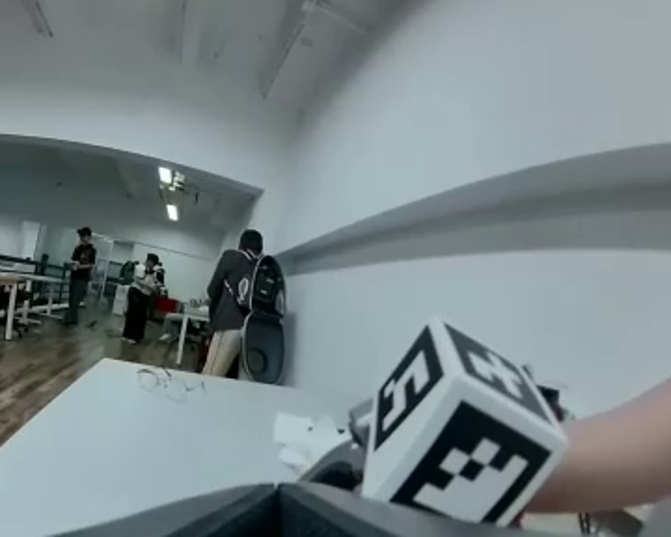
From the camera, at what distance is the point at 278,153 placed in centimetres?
265.6

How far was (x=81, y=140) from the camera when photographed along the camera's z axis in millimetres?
1717

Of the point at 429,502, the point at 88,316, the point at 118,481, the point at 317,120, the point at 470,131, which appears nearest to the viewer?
the point at 429,502

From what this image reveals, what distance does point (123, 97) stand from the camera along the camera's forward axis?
1.933 meters

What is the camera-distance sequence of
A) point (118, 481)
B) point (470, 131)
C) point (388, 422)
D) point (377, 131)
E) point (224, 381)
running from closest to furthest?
point (388, 422) < point (118, 481) < point (224, 381) < point (470, 131) < point (377, 131)

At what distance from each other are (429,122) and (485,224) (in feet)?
1.518

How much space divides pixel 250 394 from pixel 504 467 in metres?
0.657

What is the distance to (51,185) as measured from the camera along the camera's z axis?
118.19 inches

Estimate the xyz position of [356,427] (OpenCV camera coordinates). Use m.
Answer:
(0.016, 0.093, 0.152)

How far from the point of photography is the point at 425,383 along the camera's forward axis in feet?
0.359

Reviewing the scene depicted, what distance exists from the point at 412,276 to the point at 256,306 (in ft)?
2.707

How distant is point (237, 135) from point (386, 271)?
1986 millimetres

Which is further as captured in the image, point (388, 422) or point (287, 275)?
point (287, 275)

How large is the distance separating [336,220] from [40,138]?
2.504 metres

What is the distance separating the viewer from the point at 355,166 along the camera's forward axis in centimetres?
154.2

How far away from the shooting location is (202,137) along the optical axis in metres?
2.283

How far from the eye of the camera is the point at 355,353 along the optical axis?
131.7 cm

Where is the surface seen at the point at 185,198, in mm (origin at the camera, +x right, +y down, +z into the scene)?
(-2206, -1165, 3980)

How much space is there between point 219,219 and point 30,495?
4494mm

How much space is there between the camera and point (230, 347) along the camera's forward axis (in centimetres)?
142.2

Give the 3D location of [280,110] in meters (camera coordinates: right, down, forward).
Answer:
(-0.472, -1.569, 2.711)

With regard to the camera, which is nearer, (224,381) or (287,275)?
(224,381)

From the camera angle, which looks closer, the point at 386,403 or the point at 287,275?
the point at 386,403
